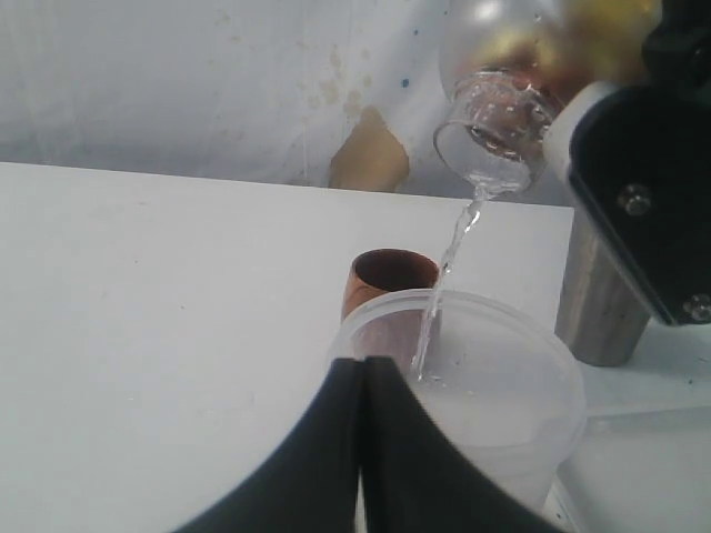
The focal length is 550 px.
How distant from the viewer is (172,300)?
495mm

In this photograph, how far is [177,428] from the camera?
0.362m

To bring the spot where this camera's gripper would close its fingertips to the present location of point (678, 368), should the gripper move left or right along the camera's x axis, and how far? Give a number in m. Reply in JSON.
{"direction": "right", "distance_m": 0.262}

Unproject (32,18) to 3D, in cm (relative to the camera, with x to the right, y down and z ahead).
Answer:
(-42.4, -29.6, 72.8)

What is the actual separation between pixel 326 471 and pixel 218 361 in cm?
37.0

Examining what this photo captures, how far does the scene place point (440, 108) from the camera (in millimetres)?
741

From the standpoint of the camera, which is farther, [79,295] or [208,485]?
[79,295]

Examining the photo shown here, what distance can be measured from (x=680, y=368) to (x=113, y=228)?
1.873 feet

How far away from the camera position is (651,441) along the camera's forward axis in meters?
0.373

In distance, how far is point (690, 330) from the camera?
1.635ft

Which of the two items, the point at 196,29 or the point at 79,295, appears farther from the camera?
the point at 196,29

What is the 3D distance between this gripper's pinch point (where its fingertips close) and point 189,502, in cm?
24.6

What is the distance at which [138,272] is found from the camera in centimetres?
53.4

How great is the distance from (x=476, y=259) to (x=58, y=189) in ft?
1.720

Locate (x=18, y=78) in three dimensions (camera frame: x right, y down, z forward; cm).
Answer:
(-46.5, -22.8, 76.6)

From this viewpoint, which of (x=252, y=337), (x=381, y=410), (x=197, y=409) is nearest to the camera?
(x=381, y=410)

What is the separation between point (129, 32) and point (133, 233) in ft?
0.997

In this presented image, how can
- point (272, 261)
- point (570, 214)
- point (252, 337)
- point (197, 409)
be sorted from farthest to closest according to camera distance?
point (570, 214), point (272, 261), point (252, 337), point (197, 409)

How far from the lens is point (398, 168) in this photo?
0.780 metres

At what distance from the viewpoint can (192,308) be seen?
0.486 m

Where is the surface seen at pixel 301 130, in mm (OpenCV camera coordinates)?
(-74, -159, 775)

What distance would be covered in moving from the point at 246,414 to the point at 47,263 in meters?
0.291

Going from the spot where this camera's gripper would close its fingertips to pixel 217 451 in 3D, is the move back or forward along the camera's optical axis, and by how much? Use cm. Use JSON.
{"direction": "forward", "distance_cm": 22.8}

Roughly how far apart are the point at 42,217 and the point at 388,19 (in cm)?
47.8

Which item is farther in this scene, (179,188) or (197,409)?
(179,188)

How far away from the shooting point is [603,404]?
409 mm

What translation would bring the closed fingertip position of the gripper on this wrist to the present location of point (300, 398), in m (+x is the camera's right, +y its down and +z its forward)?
(-0.040, 0.080, 0.274)
